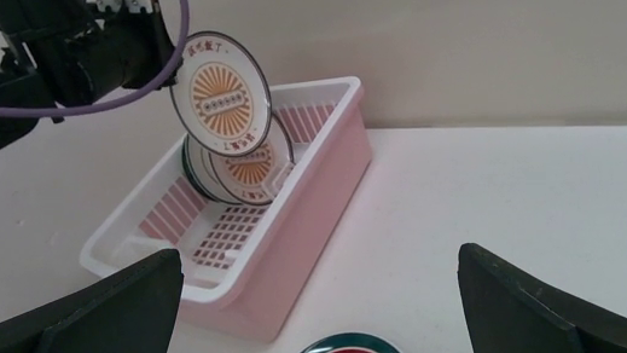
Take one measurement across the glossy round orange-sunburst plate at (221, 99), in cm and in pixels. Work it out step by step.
Real span ~ 16.0 cm
Edge pixels: (205, 148), (242, 45)
Span in pixels = sqrt((242 - 205)**2 + (148 - 45)**2) = 109 px
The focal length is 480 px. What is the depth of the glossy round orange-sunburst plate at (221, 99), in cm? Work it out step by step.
Distance from the camera = focal length * real span / span in pixels = 480 * 16.0 / 109 = 70.5 cm
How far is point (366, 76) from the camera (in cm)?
83.7
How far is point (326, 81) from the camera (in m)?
0.778
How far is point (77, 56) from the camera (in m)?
0.413
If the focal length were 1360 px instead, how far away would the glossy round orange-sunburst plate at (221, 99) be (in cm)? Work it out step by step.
Distance from the camera = focal length * real span / span in pixels = 1360 * 16.0 / 109 = 199.6 cm
